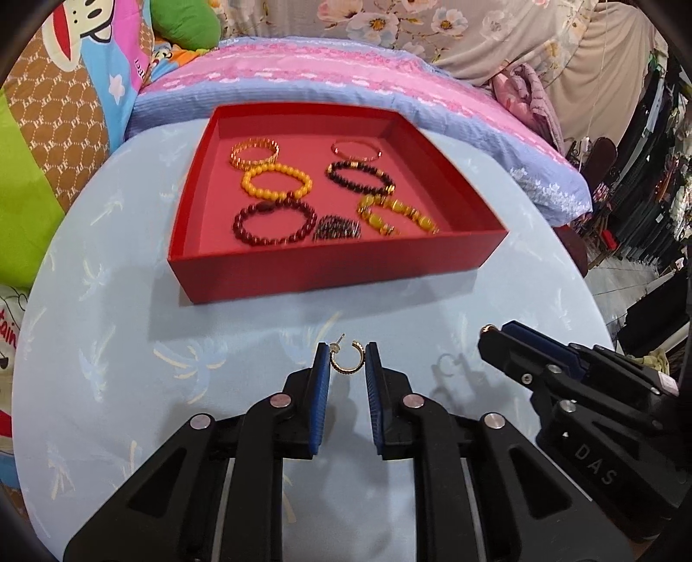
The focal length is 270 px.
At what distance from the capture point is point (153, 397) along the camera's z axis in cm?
12.0

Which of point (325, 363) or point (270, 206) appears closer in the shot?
point (325, 363)

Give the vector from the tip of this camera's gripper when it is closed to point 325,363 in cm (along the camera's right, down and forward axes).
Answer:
(-0.8, -0.1, -2.6)

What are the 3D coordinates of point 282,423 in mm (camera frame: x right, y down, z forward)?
(-20, 44, 72)

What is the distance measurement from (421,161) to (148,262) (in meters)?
0.298

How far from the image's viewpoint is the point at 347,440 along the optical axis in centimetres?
13.3

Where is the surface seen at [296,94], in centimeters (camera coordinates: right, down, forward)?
(-8.4, -31.5, 36.5)

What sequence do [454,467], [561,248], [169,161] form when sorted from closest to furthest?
[454,467] → [169,161] → [561,248]

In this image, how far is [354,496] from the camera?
0.114 m

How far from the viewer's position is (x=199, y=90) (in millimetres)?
316

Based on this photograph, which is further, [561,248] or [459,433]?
[561,248]

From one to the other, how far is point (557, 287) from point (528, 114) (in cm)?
97.3

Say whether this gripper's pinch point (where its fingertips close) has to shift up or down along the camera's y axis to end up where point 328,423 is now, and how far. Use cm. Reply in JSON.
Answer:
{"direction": "down", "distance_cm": 4.7}

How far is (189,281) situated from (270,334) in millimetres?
60

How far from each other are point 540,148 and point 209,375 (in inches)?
36.40

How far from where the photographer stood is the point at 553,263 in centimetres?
26.8

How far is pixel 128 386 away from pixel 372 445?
157 millimetres

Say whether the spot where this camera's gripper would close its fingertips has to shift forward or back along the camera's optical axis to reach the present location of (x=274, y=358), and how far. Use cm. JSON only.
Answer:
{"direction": "forward", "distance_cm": 2.2}

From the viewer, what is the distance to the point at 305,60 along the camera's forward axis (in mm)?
514

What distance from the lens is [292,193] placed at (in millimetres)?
227

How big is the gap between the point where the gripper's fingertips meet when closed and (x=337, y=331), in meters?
0.040

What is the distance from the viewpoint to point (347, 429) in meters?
0.137

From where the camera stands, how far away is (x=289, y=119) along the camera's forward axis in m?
0.284

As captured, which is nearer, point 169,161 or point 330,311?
point 330,311

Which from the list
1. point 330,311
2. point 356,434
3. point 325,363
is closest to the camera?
point 325,363

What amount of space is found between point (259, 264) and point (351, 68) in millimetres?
663

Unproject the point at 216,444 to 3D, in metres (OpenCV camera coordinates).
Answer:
(-0.039, 0.050, 0.063)
